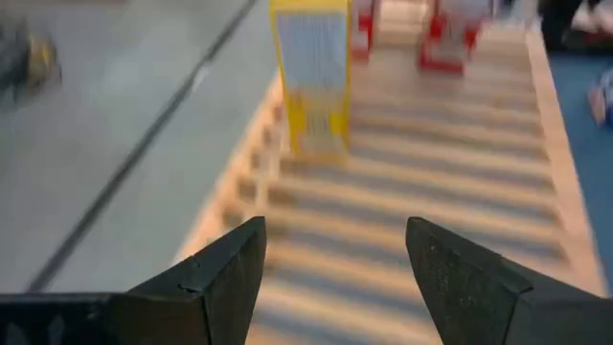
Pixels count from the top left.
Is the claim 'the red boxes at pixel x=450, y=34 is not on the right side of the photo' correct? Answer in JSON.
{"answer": "no"}
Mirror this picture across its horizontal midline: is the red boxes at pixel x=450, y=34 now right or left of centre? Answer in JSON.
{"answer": "right"}
